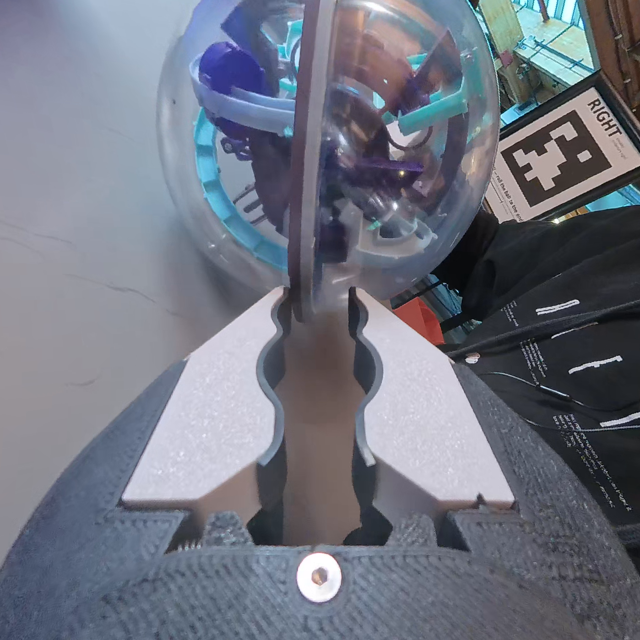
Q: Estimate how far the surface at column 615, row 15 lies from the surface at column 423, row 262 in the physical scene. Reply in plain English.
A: Around 6580 millimeters.
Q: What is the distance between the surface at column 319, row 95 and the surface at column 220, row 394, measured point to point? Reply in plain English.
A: I get 82 millimeters.
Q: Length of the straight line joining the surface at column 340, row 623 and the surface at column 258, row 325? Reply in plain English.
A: It's about 76 millimeters.
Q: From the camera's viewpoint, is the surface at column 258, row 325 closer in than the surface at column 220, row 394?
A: No.
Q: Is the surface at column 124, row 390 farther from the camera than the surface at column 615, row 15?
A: No.
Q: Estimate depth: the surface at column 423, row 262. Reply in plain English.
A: It's roughly 145 millimeters from the lens.
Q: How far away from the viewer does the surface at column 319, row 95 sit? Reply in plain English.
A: 99 millimeters, roughly.
